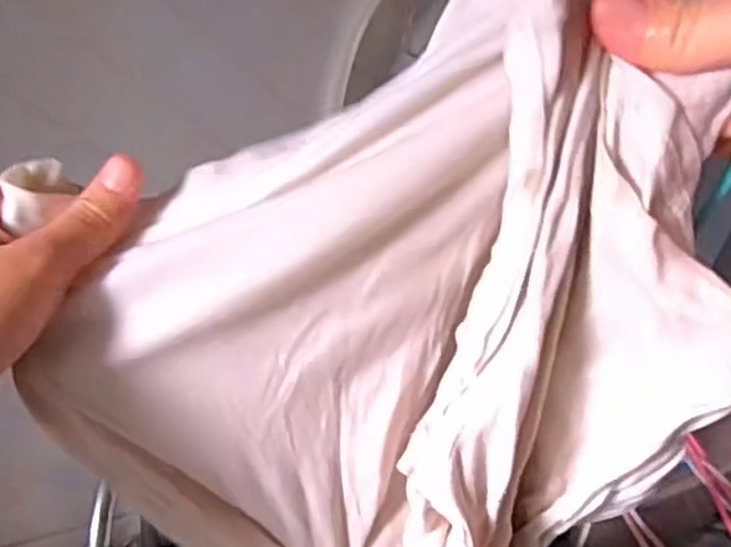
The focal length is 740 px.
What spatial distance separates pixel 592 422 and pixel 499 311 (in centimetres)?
5.8

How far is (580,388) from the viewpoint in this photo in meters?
0.280

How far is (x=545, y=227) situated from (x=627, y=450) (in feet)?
0.294

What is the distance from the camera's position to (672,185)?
250 millimetres

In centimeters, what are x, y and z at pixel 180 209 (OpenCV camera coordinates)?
(-6.8, -2.3, 26.4)

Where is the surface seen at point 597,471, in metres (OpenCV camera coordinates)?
(0.084, 0.074, 0.285)

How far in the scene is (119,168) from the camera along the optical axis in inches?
9.98

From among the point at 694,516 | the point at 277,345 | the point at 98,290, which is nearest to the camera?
the point at 98,290

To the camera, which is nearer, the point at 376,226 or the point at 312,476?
the point at 376,226

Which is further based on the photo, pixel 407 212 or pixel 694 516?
pixel 694 516

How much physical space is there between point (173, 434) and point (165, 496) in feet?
0.104

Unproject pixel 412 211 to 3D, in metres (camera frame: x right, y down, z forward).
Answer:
(0.014, -0.020, 0.252)

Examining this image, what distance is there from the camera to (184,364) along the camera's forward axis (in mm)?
259

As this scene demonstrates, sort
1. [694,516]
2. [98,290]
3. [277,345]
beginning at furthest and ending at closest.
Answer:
[694,516] > [277,345] > [98,290]

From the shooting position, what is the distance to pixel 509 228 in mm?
256

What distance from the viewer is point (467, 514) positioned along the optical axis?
265 mm

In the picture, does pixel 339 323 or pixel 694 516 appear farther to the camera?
pixel 694 516

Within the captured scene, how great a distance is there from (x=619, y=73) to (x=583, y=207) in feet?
0.134

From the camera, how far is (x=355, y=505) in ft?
0.988

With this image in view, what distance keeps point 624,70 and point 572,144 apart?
0.025m

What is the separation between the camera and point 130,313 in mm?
246

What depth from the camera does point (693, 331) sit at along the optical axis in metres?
0.253
